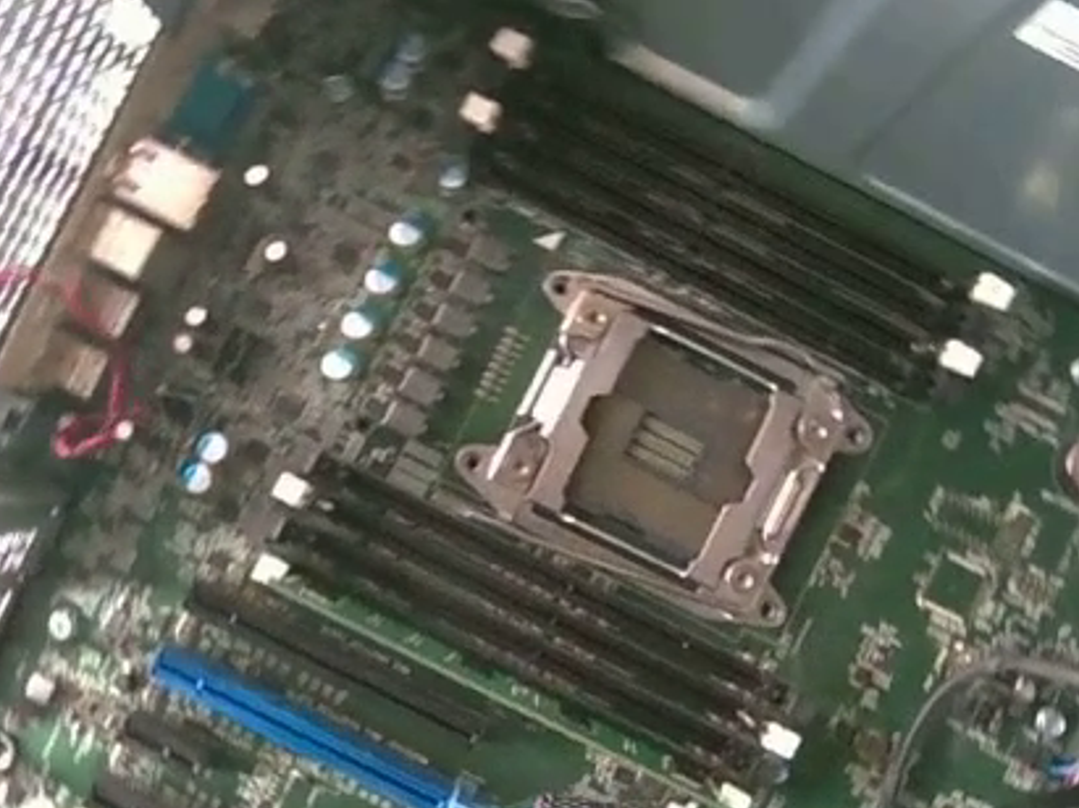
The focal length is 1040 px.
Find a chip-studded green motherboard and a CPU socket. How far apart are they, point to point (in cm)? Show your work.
Chip-studded green motherboard: at (949, 544), depth ~ 30.0 cm
CPU socket: at (673, 439), depth ~ 29.7 cm
Difference across the image ~ 8.6 cm
Depth difference = 30.0 - 29.7 = 0.3 cm
Straight-line distance = sqrt(difference across the image**2 + depth difference**2) = sqrt(8.6**2 + 0.3**2) = 8.6 cm
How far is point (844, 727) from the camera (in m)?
0.298
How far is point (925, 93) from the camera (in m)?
0.236
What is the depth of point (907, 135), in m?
0.259
